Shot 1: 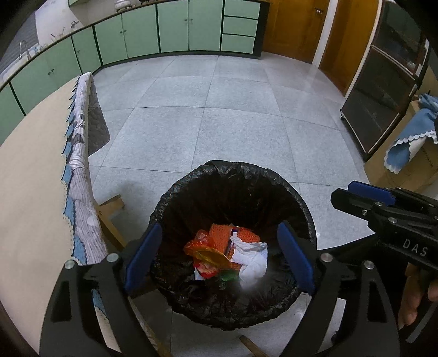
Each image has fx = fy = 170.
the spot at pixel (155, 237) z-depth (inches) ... 4.0
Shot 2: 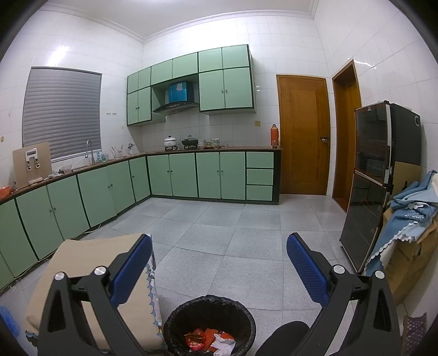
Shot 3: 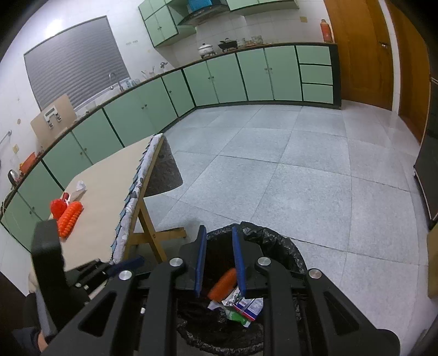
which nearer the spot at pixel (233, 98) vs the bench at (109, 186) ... bench at (109, 186)
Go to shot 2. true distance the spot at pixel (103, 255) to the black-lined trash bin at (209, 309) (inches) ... 20.9
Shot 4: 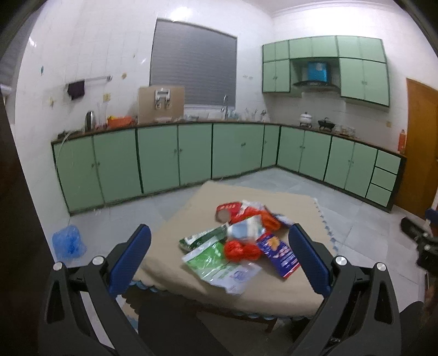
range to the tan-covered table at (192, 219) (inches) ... 22.8
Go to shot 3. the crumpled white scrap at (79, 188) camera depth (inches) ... 16.9
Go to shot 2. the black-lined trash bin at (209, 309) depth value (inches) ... 23.5
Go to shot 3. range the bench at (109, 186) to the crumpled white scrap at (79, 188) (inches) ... 7.1
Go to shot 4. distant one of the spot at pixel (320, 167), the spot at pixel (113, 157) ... spot at pixel (320, 167)
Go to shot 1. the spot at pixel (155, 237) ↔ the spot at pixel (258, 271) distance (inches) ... 14.2
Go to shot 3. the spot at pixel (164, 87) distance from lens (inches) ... 77.9
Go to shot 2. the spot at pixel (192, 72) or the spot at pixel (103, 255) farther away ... spot at pixel (192, 72)
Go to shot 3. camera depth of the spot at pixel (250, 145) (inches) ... 51.1
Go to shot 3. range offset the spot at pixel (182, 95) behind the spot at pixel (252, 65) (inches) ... 25.9
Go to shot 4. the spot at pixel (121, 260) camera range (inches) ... 3.0
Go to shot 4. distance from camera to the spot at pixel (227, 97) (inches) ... 98.5
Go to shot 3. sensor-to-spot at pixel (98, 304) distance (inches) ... 1.7
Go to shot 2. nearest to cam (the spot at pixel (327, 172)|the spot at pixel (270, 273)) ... spot at pixel (270, 273)
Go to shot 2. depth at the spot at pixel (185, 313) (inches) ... 21.9
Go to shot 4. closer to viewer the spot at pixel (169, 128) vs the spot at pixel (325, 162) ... spot at pixel (169, 128)
